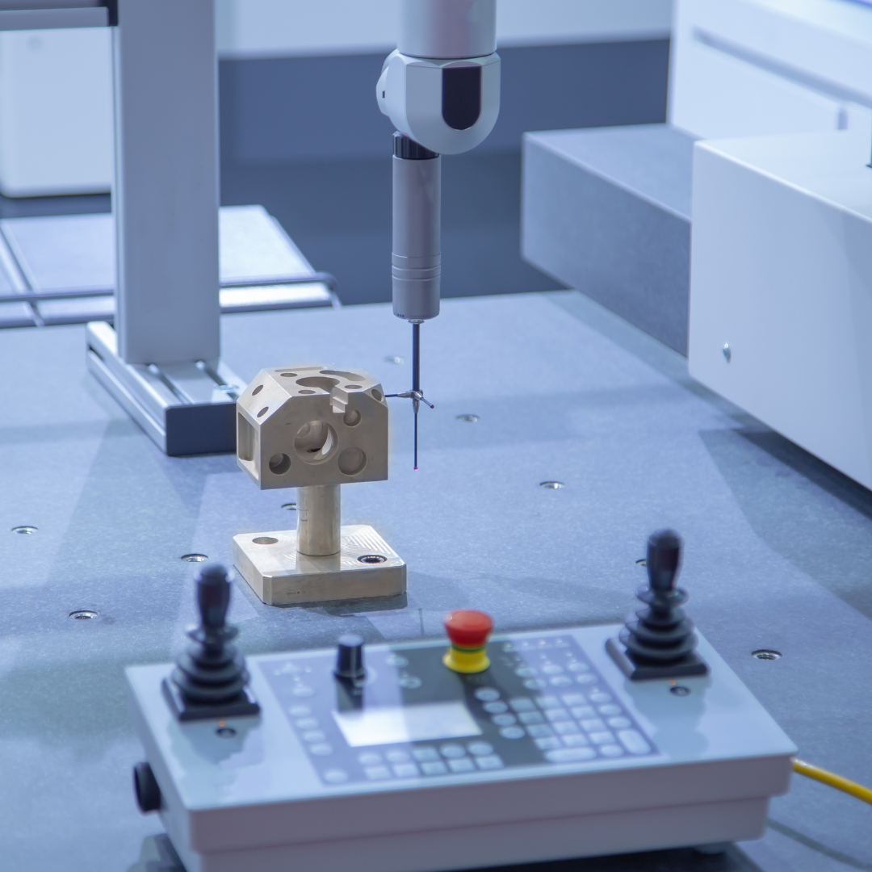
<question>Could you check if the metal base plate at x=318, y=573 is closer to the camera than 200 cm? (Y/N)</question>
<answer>Y</answer>
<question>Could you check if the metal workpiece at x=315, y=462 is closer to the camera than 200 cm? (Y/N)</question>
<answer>Y</answer>
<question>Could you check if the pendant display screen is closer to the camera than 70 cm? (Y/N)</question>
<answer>N</answer>
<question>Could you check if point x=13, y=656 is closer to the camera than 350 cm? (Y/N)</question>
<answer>Y</answer>
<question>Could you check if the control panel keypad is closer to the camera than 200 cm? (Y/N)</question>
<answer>Y</answer>
